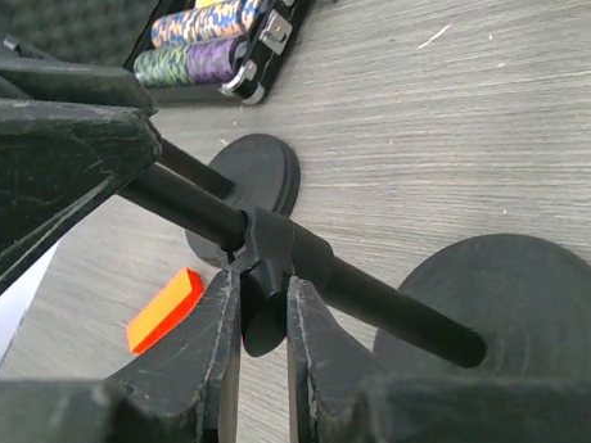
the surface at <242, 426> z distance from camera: 34 cm.
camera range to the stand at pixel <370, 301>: 18 cm.
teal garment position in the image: Not found.
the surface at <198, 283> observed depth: 42 cm.
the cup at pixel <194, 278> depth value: No cup visible.
